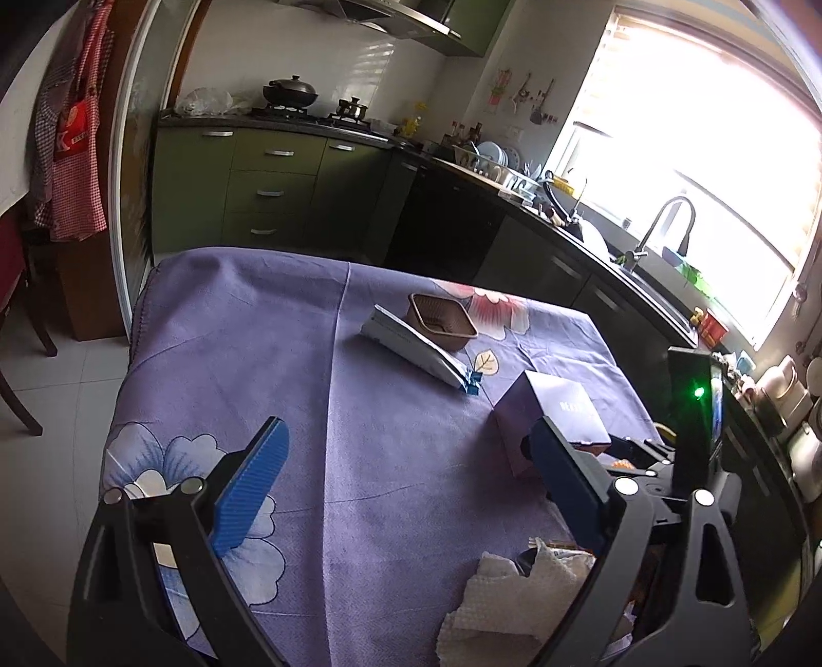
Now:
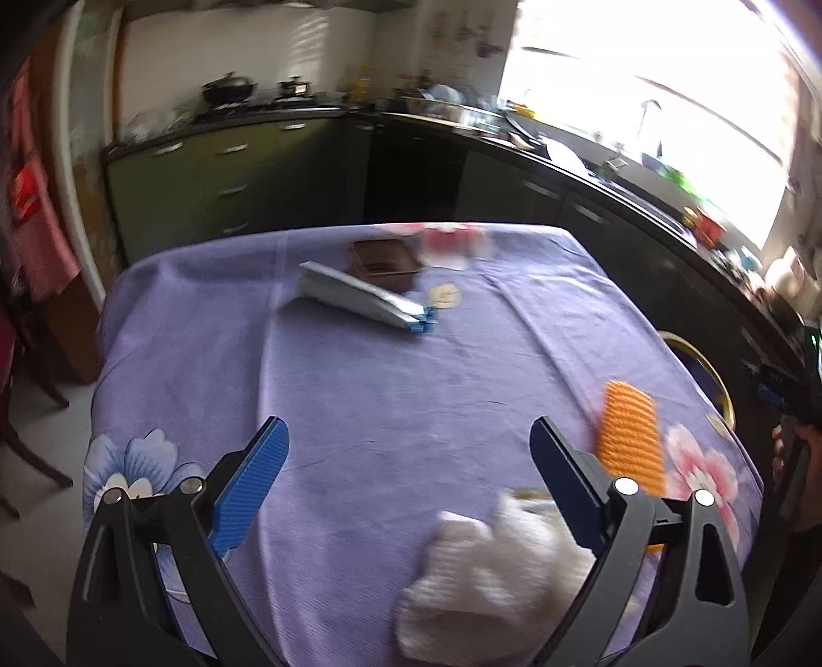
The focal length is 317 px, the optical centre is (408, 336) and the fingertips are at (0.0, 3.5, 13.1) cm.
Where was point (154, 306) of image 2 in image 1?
[211, 302]
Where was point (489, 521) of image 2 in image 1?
[520, 561]
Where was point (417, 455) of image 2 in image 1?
[461, 502]
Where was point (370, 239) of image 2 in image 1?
[430, 295]
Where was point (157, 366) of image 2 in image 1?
[210, 366]
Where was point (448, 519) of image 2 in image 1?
[486, 557]
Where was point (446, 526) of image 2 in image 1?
[483, 563]
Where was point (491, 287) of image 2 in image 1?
[523, 360]
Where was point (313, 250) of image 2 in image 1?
[377, 292]
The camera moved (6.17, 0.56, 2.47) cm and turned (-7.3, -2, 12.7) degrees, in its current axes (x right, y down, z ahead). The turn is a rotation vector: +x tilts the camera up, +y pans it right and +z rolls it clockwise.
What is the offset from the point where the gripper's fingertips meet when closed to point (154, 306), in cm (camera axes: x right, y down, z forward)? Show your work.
Match in image 1: (211, 302)
Lens distortion: too large to triangulate
Depth by eye ≈ 22.6 cm
Right of the camera ≈ -23.9 cm
Down from the camera ≈ -2.9 cm
From the fingertips = (right, down, depth) - fingertips = (-23.9, -2.9, 22.6) - (0.0, 3.5, 13.1) = (-23.9, -6.4, 9.5) cm
Would the fingertips close on that exact spot? no
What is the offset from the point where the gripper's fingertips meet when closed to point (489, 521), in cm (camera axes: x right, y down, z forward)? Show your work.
Match in image 1: (520, 561)
Lens distortion: too large to triangulate
Depth by eye ≈ 16.1 cm
Right of the camera ≈ 4.8 cm
Down from the camera ≈ 11.0 cm
From the fingertips = (right, down, depth) - fingertips = (4.8, 11.0, 16.1) - (0.0, 3.5, 13.1) = (4.8, 7.5, 3.0) cm
Would the fingertips close on that exact spot? no
